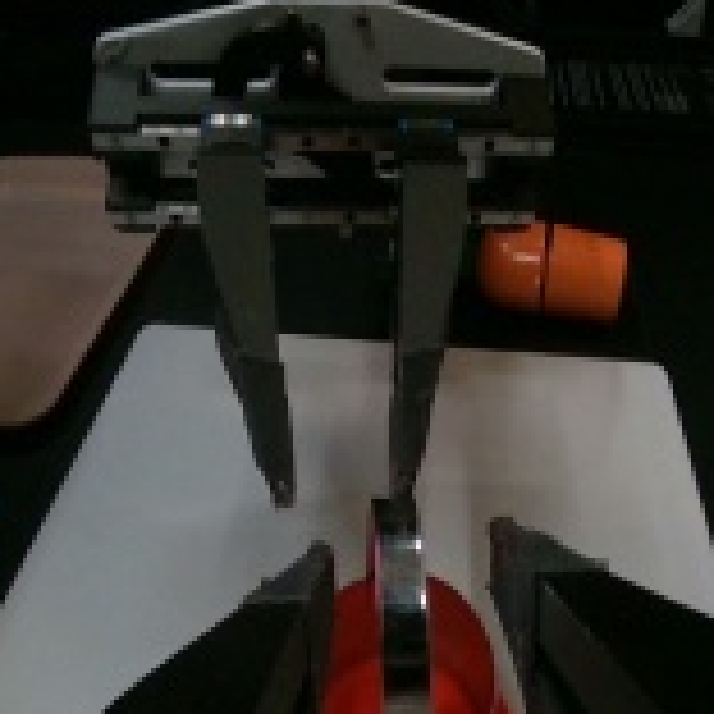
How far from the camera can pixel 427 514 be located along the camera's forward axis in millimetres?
277

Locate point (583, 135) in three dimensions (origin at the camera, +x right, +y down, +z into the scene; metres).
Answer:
(0.161, -0.117, 0.508)

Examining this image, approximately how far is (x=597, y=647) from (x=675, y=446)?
0.760ft

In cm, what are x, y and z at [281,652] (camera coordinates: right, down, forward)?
(-1.0, 3.0, 9.6)

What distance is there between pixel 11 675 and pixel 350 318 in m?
0.200

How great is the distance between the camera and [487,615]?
241mm

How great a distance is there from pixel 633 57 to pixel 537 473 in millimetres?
408

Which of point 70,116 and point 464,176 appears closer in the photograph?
point 464,176

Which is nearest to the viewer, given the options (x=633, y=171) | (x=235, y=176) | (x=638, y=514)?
(x=235, y=176)

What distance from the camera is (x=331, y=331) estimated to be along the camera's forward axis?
0.365m

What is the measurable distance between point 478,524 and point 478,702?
92mm

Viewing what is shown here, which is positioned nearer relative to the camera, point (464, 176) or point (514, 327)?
point (464, 176)

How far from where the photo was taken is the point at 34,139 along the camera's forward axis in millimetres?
547

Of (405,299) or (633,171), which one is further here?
(633,171)

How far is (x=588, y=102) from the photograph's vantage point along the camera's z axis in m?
0.546

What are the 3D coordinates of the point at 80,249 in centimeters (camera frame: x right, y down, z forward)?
(-16.0, -4.6, 42.9)

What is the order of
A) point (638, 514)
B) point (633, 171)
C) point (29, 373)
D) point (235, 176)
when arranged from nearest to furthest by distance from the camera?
point (235, 176) < point (638, 514) < point (29, 373) < point (633, 171)

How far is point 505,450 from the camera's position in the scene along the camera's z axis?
30.0cm

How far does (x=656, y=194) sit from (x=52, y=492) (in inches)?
14.83

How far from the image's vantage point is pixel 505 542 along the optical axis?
13.2 centimetres

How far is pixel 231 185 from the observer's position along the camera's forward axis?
204 millimetres

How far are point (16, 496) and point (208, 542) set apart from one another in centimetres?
8.6

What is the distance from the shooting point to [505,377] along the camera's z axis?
333mm
